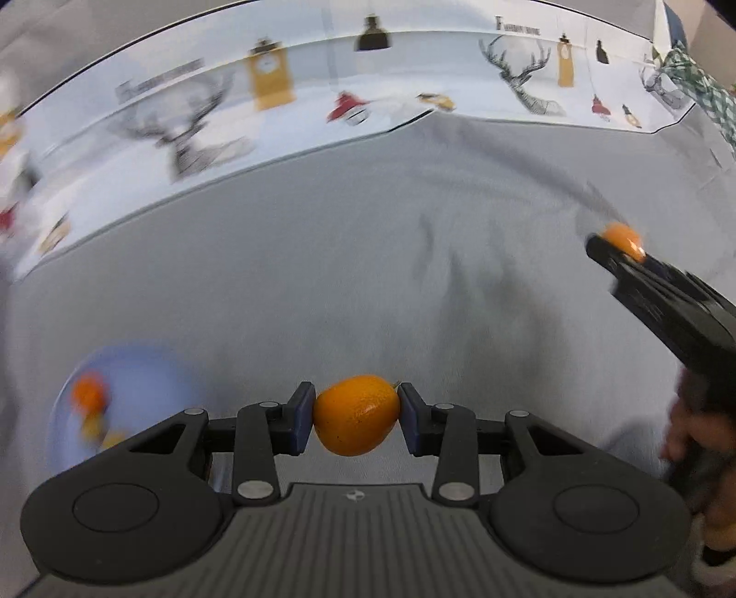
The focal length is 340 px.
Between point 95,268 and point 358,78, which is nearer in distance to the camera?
point 95,268

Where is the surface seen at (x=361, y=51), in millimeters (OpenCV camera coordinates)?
(3, -392, 418)

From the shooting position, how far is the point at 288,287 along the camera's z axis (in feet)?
1.05

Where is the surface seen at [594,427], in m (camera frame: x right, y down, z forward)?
(0.228, 0.116, 0.261)

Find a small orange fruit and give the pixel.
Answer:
(620,237)

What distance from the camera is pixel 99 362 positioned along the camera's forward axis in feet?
0.83

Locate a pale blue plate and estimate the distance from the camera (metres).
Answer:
[152, 368], 0.260 metres

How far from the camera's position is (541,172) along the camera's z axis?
1.305 feet

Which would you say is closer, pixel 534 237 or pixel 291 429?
pixel 291 429

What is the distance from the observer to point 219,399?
269mm

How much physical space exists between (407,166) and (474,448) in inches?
15.22

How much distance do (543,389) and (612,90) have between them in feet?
2.68

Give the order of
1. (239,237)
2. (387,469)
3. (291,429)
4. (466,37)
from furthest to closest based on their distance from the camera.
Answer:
(466,37) → (239,237) → (387,469) → (291,429)

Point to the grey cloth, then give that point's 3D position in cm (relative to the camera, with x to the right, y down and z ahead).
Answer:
[368, 275], at (0.8, -3.1, 32.9)

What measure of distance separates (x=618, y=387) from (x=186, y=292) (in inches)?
18.05

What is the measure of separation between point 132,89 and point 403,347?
19.48 inches

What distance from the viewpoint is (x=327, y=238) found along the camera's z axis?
0.35 m

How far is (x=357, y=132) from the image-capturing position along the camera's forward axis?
0.43 meters

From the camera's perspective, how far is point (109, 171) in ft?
1.25

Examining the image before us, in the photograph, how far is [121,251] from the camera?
1.092ft
